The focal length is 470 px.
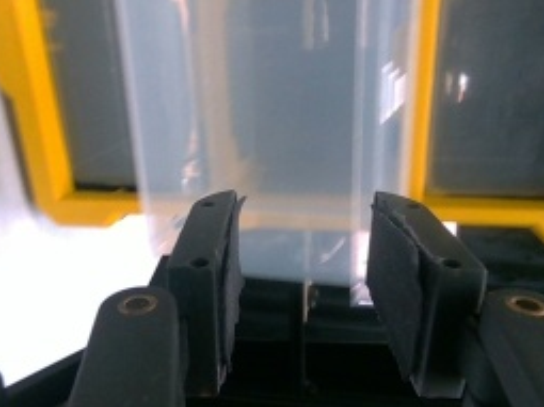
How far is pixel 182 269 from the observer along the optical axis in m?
0.07

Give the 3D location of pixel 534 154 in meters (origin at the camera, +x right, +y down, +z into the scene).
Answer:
(0.123, -0.023, 0.218)

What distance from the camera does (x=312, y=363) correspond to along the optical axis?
1.33m

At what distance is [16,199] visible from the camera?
0.25 m

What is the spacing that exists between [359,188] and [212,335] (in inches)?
6.28

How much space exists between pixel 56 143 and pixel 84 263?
4.12 inches

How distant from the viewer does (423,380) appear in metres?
0.08

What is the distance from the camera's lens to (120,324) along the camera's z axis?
6.3 cm

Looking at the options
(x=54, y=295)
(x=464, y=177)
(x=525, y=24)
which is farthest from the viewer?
(x=54, y=295)

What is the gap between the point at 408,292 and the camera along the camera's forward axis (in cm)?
8.4

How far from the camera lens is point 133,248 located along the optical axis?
1.297ft

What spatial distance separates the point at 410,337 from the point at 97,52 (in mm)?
215

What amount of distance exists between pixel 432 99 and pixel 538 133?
0.168 feet

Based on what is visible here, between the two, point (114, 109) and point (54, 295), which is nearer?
point (114, 109)

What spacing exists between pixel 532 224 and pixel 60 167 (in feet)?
0.79

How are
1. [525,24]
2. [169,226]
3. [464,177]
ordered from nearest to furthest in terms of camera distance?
[525,24] → [464,177] → [169,226]

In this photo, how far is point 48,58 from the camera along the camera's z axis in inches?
9.31

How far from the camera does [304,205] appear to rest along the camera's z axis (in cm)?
23.2

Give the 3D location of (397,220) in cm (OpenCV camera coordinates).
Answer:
(2.5, 0.3, 9.2)

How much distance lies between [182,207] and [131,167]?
0.04m

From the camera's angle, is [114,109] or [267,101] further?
[114,109]

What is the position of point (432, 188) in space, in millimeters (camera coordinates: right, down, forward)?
(79, -7, 231)

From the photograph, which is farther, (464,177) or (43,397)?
(464,177)
